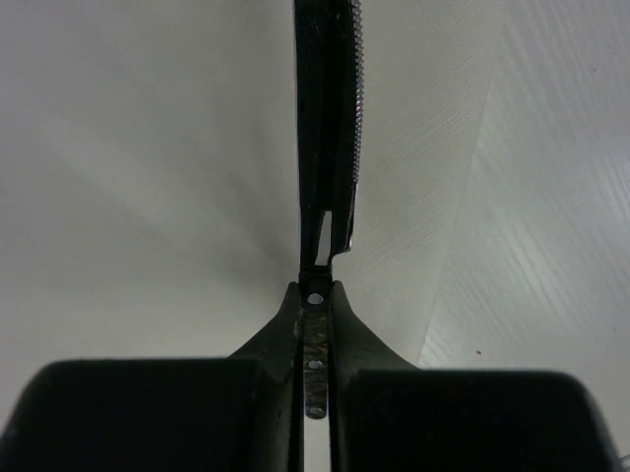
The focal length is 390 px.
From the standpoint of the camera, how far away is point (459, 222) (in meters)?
0.165

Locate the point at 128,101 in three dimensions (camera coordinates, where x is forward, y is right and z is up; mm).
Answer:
(122, -61, 43)

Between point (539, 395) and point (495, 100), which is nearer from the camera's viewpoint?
point (539, 395)

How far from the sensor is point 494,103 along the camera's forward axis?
0.458 feet

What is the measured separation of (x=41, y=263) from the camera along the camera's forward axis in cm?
14.7

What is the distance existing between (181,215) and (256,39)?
68 millimetres

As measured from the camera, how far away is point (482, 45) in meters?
0.128

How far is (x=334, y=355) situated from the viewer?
80 mm

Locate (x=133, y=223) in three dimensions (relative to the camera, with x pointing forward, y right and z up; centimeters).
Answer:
(14.4, -7.0, 0.5)

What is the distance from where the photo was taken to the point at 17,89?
0.116 meters

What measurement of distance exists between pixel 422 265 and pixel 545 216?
0.058 meters

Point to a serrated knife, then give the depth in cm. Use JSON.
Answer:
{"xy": [330, 147], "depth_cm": 10.5}

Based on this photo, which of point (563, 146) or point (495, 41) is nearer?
point (495, 41)

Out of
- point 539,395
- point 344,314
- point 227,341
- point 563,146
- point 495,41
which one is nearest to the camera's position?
point 539,395

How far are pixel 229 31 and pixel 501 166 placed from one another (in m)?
0.112

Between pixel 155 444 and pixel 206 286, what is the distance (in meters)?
0.137

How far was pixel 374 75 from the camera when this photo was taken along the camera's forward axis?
0.128 m

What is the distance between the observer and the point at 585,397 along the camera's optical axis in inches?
1.34
